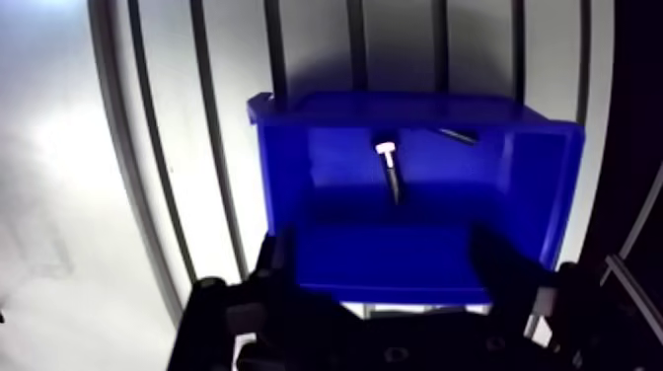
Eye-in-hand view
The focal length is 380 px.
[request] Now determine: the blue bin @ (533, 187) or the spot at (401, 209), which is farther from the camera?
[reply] The spot at (401, 209).
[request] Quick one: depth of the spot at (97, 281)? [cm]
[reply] 32.2 centimetres.
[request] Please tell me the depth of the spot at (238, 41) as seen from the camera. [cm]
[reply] 22.0 centimetres.
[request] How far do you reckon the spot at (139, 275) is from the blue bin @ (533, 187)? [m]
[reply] 0.314 metres.
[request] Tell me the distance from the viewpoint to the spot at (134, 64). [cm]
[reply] 23.5 centimetres.
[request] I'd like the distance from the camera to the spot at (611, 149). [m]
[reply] 1.047 metres.
